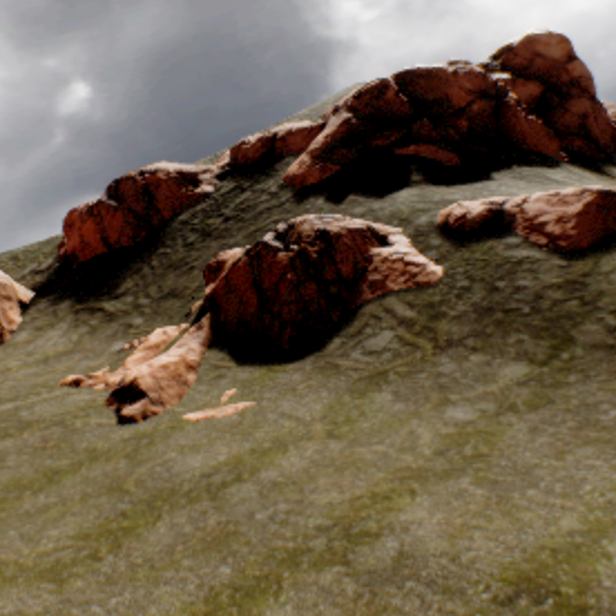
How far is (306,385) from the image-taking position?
1761 cm

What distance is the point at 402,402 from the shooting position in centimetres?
1596

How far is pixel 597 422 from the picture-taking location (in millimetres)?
13849

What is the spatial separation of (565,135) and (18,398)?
29594 mm

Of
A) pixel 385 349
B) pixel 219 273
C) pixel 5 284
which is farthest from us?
pixel 5 284

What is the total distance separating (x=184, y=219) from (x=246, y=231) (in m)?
4.87

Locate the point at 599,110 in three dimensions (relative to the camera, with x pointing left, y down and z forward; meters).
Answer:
(-15.20, -10.62, 38.25)

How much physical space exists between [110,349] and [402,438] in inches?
488

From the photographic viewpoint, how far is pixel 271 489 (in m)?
13.2

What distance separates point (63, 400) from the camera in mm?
19559

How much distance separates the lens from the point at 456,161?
26.8 metres

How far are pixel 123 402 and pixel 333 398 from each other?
5.55 metres

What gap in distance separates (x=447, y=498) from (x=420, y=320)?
283 inches

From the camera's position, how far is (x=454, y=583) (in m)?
9.95

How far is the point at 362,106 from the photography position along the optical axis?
29593 millimetres

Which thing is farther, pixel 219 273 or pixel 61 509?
pixel 219 273

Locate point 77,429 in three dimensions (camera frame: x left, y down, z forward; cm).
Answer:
(562, 284, 1729)

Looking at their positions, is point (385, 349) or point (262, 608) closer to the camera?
point (262, 608)

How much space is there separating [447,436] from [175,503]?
521cm

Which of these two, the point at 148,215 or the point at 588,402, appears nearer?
the point at 588,402

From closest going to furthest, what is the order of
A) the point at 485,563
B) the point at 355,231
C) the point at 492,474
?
the point at 485,563 < the point at 492,474 < the point at 355,231

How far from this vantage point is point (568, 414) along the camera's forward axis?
14.3 m

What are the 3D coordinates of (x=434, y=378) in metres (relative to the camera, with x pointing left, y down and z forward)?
(-2.72, 1.45, 16.66)
